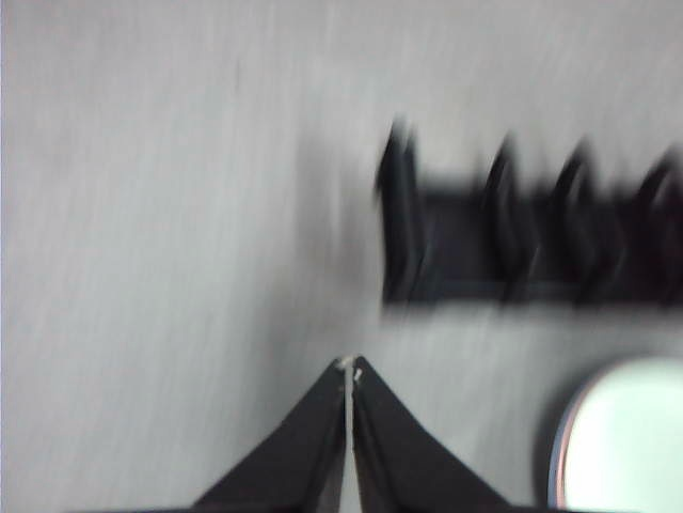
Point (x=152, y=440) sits 32.1 centimetres from the camera.
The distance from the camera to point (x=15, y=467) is 30.2 centimetres.
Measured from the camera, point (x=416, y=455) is 7.8 centimetres away.
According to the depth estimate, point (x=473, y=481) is 7.2 centimetres from the camera.
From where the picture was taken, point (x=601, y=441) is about 35.6 centimetres away.
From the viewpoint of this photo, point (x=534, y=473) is 34.6 centimetres away.
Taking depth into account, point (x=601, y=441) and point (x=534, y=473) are 5.7 centimetres apart.
